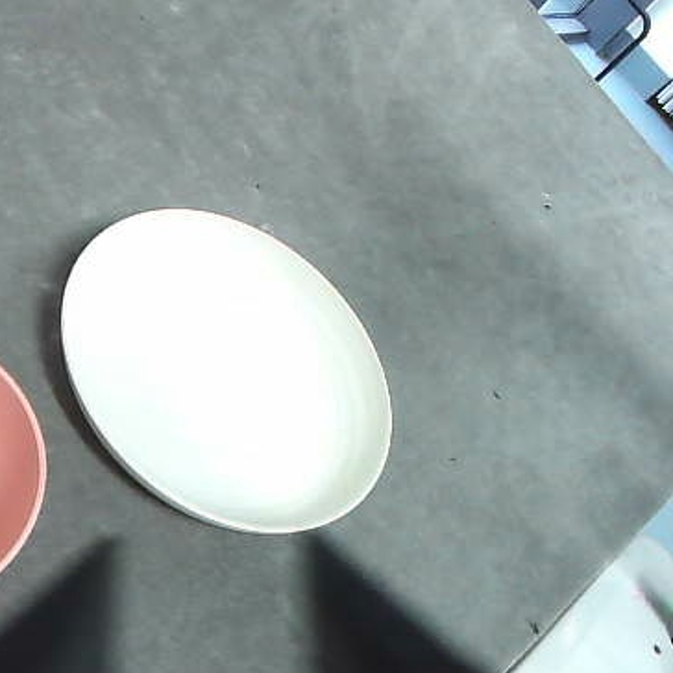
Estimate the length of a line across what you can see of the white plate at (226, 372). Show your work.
Real size: about 19.8 cm
Edge pixels: (94, 241), (356, 503)
Size in pixels = sqrt((356 - 94)^2 + (503 - 241)^2) = 371 px
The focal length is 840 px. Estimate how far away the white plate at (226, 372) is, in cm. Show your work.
Depth = focal length * real size / size in pixels = 840 * 19.8 / 371 = 44.8 cm
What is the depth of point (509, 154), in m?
0.773
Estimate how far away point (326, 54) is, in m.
0.712
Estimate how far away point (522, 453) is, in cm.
56.2
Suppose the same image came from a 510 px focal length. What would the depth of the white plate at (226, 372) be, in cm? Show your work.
Depth = focal length * real size / size in pixels = 510 * 19.8 / 371 = 27.2 cm
